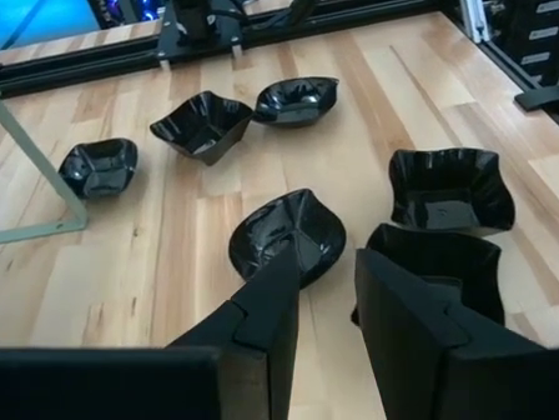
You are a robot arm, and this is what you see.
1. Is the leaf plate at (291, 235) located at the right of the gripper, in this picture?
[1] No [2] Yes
1
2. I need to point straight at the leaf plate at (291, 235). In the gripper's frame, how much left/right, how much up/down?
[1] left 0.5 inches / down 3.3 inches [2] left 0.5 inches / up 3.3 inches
1
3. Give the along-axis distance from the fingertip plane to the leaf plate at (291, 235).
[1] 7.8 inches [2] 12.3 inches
1
